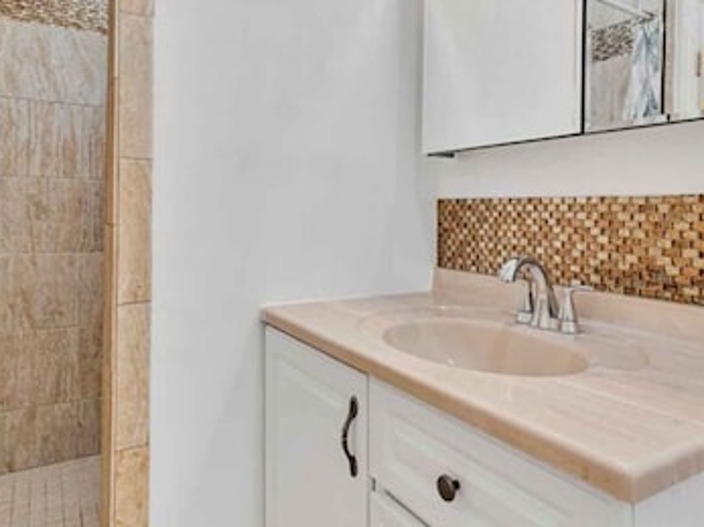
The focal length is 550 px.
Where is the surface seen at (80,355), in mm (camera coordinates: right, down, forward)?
(-1183, 386, 2484)

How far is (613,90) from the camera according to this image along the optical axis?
106 cm

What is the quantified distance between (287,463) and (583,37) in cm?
113

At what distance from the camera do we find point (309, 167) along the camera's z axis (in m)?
1.37

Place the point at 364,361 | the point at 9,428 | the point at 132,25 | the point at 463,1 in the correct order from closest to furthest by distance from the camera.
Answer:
the point at 364,361
the point at 132,25
the point at 463,1
the point at 9,428

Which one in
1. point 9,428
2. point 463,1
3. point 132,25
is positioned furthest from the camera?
point 9,428

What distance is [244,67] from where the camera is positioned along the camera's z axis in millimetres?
1266

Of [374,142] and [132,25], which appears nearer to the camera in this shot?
[132,25]

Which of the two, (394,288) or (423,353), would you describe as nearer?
(423,353)

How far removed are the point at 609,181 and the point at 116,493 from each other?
124cm

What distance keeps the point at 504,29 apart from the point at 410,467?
1014mm

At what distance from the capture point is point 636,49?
1016 millimetres

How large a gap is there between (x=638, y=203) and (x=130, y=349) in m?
1.09

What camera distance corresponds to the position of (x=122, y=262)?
46.4 inches

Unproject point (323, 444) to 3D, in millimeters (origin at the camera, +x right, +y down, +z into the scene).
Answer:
(-54, 345, 1117)

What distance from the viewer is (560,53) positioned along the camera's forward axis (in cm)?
117

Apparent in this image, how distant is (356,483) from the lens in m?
1.01

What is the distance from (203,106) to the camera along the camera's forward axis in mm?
1232

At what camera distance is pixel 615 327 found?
3.68 ft

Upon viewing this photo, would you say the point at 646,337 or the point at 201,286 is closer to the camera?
the point at 646,337

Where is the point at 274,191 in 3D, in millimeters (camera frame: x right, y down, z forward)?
(-187, -182, 1336)

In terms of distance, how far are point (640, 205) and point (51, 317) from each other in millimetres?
2307

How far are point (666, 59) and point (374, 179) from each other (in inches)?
29.3
